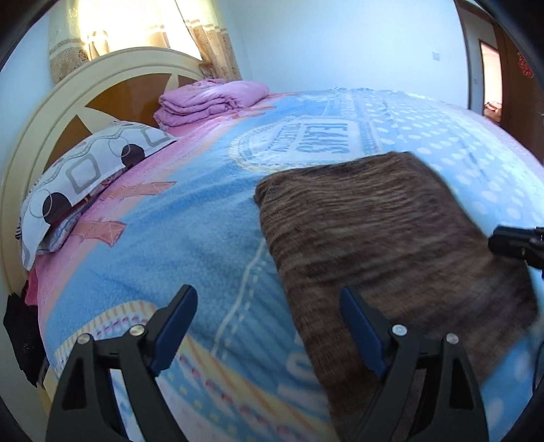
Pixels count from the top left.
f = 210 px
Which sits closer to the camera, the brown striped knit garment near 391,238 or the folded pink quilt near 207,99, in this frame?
The brown striped knit garment.
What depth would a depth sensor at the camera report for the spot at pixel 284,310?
Roughly 0.142 m.
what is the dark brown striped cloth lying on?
the blue bedcover
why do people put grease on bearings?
Grease cuts friction and wear between the moving parts.
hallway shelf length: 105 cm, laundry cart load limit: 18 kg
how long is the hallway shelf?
The hallway shelf is 105 cm long.
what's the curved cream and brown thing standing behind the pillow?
a headboard
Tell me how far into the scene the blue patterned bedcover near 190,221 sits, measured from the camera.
Roughly 0.240 m.
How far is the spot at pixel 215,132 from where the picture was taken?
Roughly 0.542 m.
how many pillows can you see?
one
